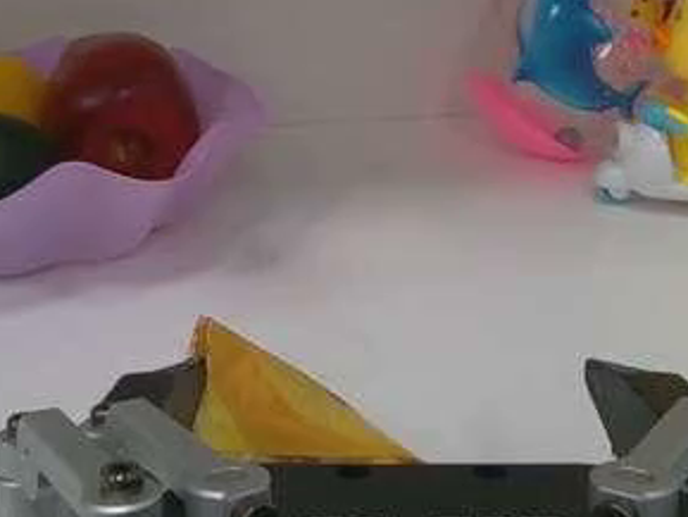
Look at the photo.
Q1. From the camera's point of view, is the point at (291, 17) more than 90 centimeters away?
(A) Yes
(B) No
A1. (B)

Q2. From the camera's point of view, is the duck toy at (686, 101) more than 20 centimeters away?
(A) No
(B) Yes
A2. (B)

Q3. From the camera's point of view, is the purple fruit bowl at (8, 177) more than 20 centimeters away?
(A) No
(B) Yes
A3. (B)

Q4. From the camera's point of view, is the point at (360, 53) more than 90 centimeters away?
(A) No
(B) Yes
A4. (A)

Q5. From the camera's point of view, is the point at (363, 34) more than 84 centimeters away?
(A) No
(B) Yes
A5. (A)

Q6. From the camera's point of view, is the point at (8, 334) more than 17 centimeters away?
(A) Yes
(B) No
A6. (A)

